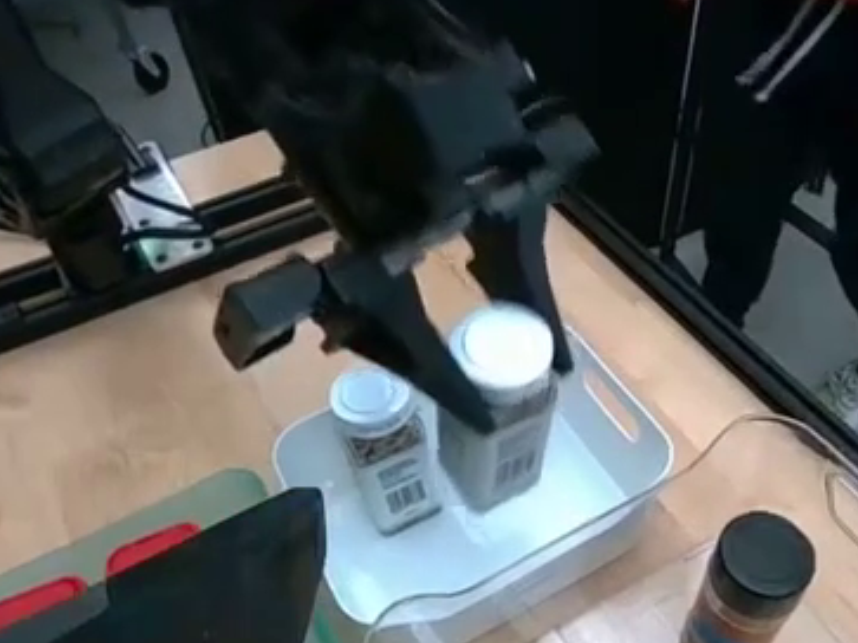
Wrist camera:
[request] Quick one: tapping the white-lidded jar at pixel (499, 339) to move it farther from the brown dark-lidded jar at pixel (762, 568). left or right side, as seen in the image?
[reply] right
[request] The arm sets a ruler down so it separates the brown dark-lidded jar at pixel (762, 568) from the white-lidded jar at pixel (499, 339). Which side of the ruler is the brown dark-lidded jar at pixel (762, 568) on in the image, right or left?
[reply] right
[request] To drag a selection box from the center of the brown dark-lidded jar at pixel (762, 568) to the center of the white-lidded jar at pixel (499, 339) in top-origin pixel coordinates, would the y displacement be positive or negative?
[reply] negative
